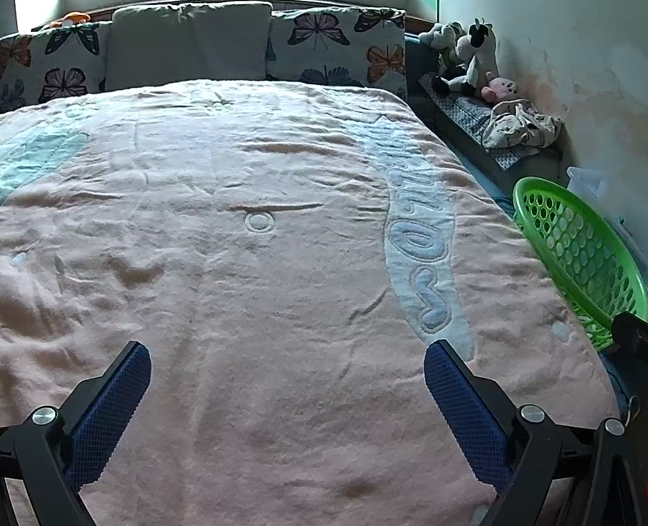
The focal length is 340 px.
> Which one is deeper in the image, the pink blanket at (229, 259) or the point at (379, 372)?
pink blanket at (229, 259)
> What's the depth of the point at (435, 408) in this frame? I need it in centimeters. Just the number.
19.7
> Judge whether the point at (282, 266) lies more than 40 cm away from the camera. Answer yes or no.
No
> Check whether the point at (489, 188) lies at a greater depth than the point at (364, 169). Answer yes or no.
Yes
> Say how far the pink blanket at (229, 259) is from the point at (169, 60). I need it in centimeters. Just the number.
106.1
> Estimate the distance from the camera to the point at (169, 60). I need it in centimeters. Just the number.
93.6
